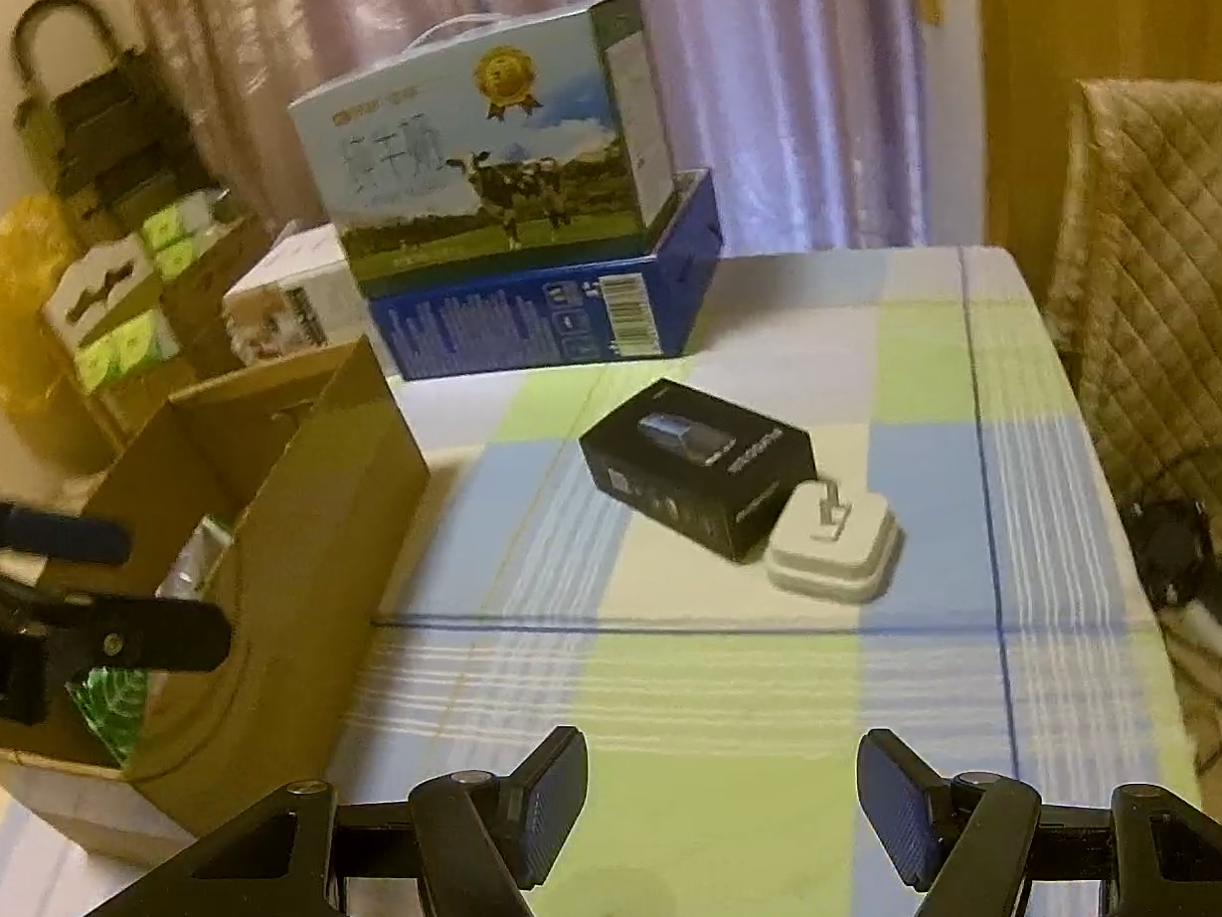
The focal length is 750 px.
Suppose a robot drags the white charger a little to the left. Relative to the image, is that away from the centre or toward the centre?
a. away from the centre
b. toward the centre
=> b.
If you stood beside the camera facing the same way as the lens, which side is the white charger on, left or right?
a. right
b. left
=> a.
